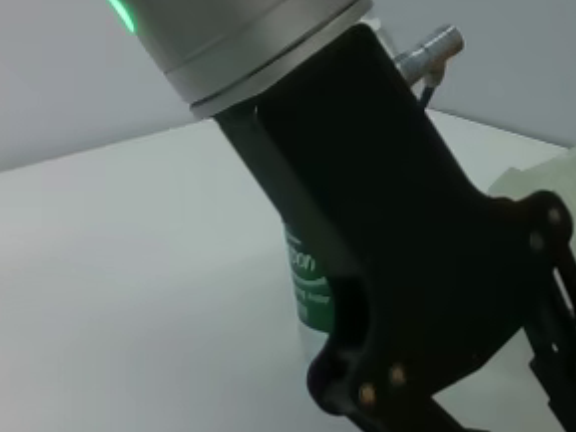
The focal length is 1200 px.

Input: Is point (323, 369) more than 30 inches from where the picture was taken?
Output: no
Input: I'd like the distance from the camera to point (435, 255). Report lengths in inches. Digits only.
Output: 11.8
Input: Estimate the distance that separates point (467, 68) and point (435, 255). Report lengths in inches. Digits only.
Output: 20.5
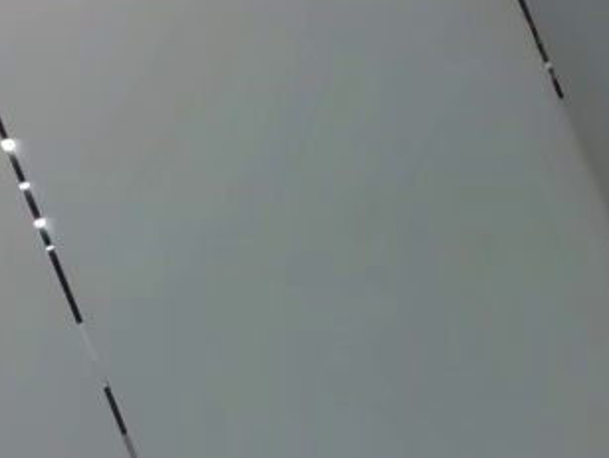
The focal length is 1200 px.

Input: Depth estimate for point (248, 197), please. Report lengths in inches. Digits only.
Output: 33.8
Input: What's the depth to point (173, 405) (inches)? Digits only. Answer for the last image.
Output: 32.7
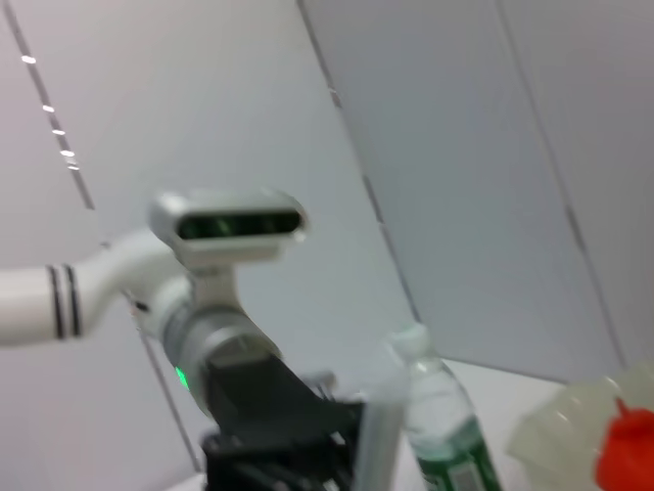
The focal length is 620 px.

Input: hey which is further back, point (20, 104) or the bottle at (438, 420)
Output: point (20, 104)
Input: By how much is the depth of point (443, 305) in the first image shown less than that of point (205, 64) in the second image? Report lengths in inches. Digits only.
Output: 22.2
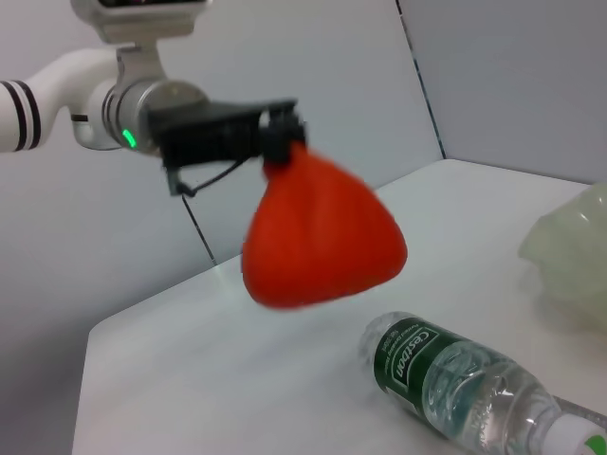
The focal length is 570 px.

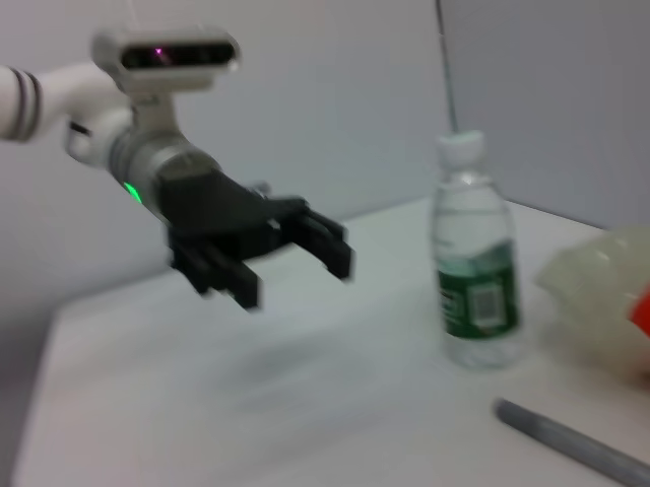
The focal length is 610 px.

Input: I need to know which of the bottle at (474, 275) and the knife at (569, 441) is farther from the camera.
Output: bottle
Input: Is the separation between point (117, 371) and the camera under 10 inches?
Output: no
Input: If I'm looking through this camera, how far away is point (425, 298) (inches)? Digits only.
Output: 23.6
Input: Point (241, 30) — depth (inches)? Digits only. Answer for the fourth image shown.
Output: 30.7
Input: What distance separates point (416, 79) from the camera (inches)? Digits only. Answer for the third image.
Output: 29.9
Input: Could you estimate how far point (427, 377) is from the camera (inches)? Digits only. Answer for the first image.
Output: 12.0
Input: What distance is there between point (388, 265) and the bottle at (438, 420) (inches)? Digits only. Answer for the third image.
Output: 20.3
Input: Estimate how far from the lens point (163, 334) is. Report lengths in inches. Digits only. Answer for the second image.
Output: 32.9
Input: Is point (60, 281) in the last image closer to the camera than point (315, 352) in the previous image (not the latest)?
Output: no
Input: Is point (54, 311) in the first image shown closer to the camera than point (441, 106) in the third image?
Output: yes
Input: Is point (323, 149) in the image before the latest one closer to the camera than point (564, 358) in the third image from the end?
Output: no
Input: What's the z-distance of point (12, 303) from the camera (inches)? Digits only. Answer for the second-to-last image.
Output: 30.7
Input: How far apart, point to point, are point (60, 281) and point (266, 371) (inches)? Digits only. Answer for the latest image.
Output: 16.0
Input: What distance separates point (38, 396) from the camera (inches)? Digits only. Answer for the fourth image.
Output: 32.4
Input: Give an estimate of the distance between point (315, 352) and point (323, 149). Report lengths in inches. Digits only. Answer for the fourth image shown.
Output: 16.1
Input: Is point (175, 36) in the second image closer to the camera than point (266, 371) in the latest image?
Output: no
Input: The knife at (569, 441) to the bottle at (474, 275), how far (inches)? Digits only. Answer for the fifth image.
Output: 4.9
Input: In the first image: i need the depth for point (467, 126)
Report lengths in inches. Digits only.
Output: 31.5
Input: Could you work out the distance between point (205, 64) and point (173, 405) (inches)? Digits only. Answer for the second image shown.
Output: 9.5
